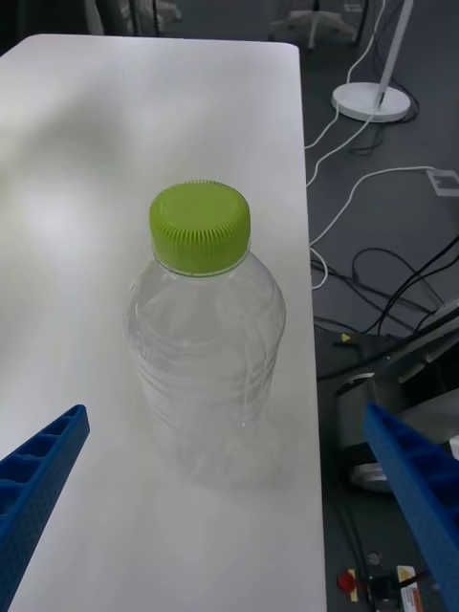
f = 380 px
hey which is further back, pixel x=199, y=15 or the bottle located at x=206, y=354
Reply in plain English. Comparing how far pixel x=199, y=15 and the bottle located at x=206, y=354 are from the camera, the farther is pixel x=199, y=15.
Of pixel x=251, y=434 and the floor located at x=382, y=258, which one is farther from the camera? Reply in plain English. Of the floor located at x=382, y=258 and pixel x=251, y=434, the one farther from the camera is the floor located at x=382, y=258.
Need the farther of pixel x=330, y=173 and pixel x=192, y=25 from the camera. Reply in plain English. Of pixel x=330, y=173 and pixel x=192, y=25, the more distant from the viewpoint is pixel x=192, y=25.
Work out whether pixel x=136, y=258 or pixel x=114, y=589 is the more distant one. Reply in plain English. Of pixel x=136, y=258 and pixel x=114, y=589, the more remote from the camera is pixel x=136, y=258.
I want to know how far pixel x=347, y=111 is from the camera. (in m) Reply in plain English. In camera coordinates, pixel x=347, y=111 has a depth of 2.12 m.
